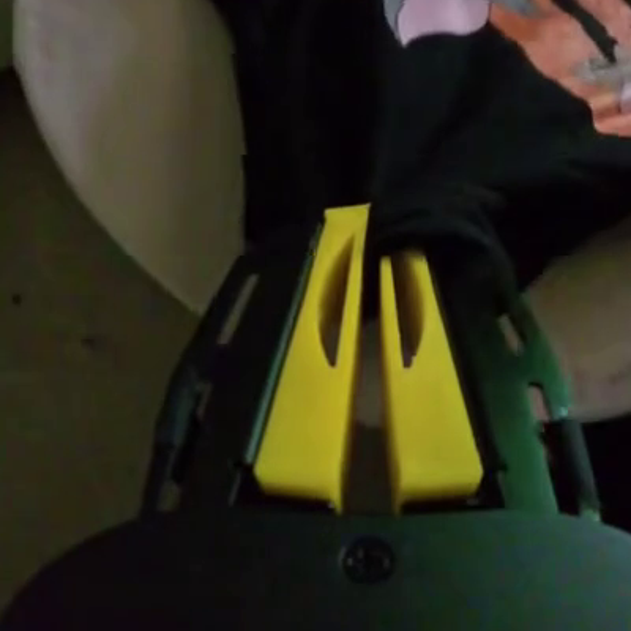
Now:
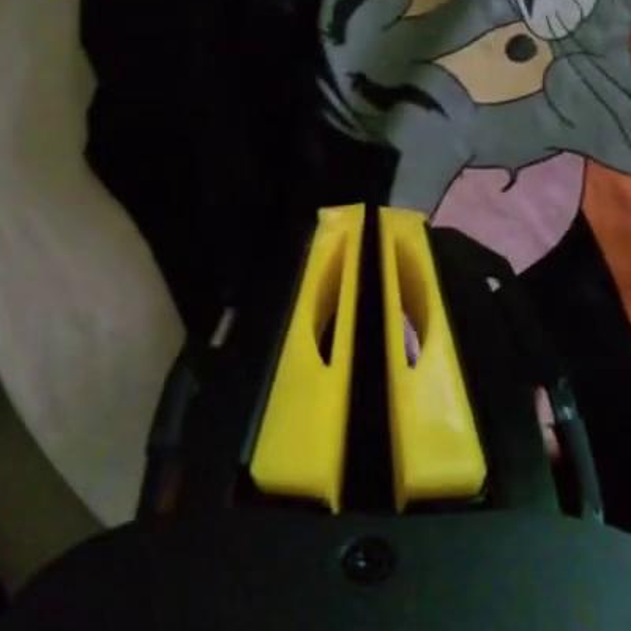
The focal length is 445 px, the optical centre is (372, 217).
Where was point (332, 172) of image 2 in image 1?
out of view
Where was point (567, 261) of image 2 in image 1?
[466, 56]
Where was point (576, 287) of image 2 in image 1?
[472, 69]
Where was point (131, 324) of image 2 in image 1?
[171, 60]
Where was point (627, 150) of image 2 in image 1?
[502, 15]
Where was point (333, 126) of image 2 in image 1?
out of view
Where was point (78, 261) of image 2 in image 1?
[133, 25]
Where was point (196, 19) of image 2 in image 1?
out of view
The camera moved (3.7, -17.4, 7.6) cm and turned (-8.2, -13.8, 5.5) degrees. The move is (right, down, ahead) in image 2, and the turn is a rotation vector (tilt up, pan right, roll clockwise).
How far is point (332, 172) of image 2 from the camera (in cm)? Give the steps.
Same point in image 1: out of view, so can't triangulate
Estimated depth ~ 18.0 cm
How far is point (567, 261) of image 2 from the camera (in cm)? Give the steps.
Same point in image 1: (466, 56)
Lens distortion: too large to triangulate
Estimated depth ~ 17.0 cm
